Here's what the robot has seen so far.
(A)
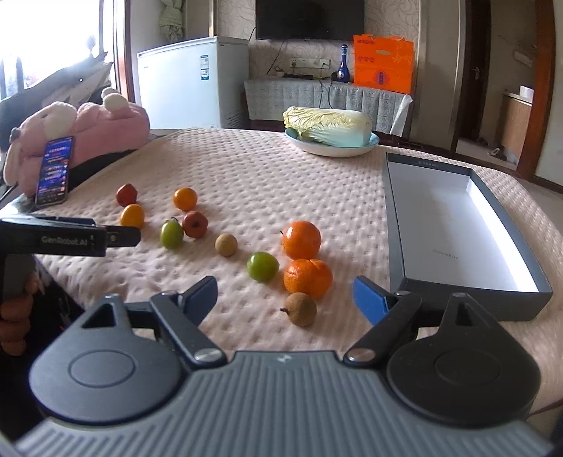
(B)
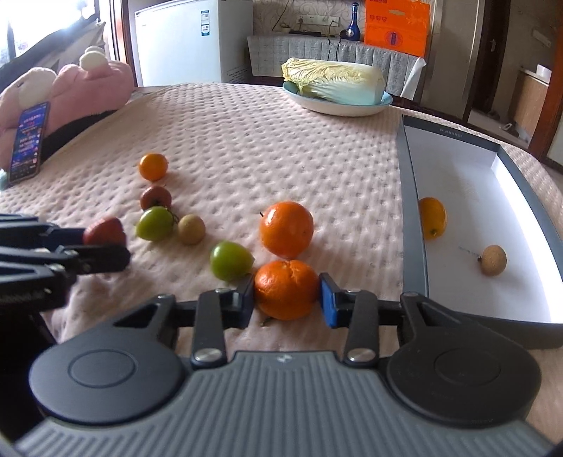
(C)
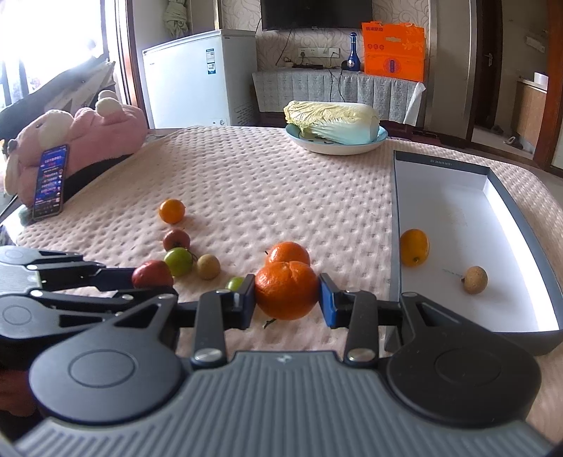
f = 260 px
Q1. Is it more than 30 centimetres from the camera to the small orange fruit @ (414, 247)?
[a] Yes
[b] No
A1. b

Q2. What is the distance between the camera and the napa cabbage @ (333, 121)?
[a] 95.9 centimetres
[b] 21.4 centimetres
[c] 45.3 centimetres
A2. c

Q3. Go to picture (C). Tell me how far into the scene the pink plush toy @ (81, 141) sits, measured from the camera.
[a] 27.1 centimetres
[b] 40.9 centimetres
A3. b

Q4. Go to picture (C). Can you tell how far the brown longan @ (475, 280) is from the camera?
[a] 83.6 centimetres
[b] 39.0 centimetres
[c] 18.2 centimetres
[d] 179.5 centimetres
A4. c

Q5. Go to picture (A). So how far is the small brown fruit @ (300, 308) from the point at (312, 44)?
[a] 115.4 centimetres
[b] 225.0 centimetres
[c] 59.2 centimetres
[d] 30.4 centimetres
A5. b

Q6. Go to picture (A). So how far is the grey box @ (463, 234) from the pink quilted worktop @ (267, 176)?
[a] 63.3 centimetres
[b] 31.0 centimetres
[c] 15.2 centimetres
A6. b

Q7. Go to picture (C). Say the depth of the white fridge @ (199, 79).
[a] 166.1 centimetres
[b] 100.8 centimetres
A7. a

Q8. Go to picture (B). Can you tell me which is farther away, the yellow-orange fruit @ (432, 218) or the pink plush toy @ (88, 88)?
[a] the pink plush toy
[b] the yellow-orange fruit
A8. a

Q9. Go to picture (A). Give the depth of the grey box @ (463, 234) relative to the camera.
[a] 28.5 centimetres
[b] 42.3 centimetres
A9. a

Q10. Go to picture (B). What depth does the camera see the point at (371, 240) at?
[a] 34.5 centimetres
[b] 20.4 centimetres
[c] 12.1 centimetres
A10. b

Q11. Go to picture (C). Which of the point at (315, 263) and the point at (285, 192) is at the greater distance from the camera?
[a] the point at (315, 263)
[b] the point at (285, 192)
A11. b

